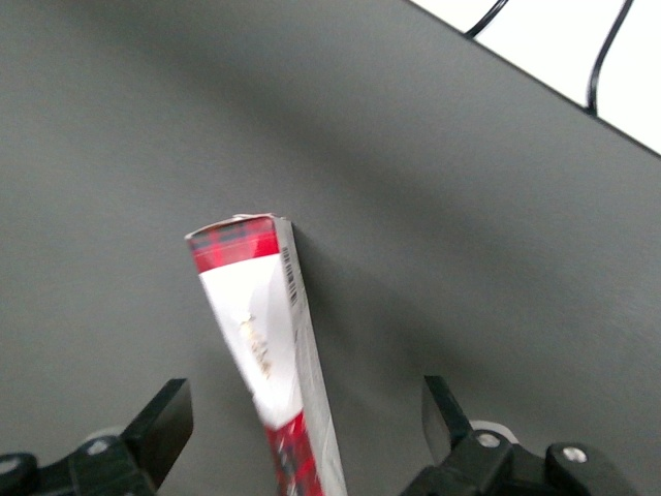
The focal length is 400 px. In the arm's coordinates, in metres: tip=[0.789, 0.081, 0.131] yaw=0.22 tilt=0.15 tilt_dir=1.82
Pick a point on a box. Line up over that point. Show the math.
Box: at (271, 342)
Where the gripper would land: (308, 359)
Error right in the image ~ -0.014 m
Error up in the image ~ 0.014 m
Image right, in the arm's axes = (cos(yaw), sin(yaw)) = (cos(0.22), sin(0.22)) = (0.976, 0.218)
Image up, in the arm's axes = (-sin(yaw), cos(yaw)) = (-0.218, 0.976)
Move = error right * image right + error up * image up = -0.014 * (0.976, 0.218) + 0.014 * (-0.218, 0.976) = (-0.017, 0.011) m
Target = tip + move = (0.789, 0.081) + (-0.017, 0.011) = (0.772, 0.092) m
Distance to move = sqrt((-0.017)**2 + 0.011**2) = 0.02025 m
Already lined up (within 0.02 m)? 0.02025 >= 0.02, so no
